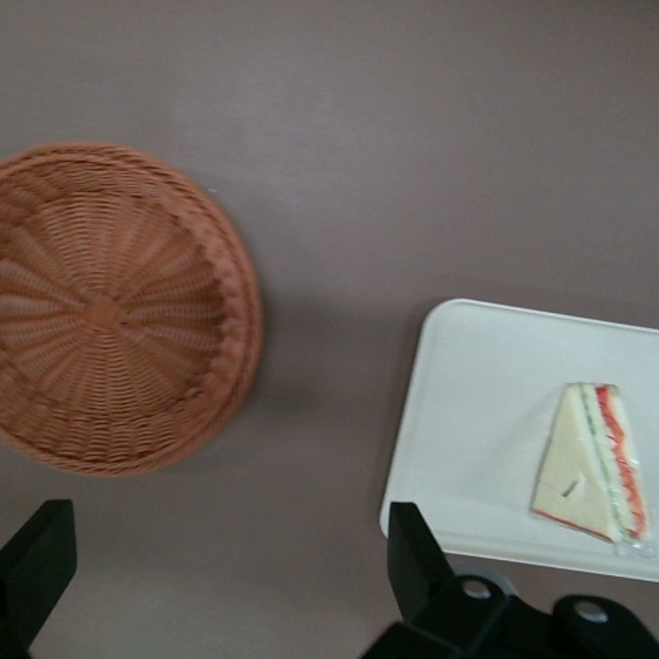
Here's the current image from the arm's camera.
Along the approach direction, how far is the tray located at column 493, row 370 past the fingertips? A rough figure will do.
35 centimetres

Please state the horizontal and vertical adjustment that aligns the gripper's axis with the basket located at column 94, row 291. A rough figure will do.
Left 15 centimetres, then up 4 centimetres

Please say if the tray located at column 493, row 370 is on the left or right of the tool.
Right

How far forward, along the gripper's axis, is the basket from the tips of the jaws? A rough figure will do.
34 centimetres

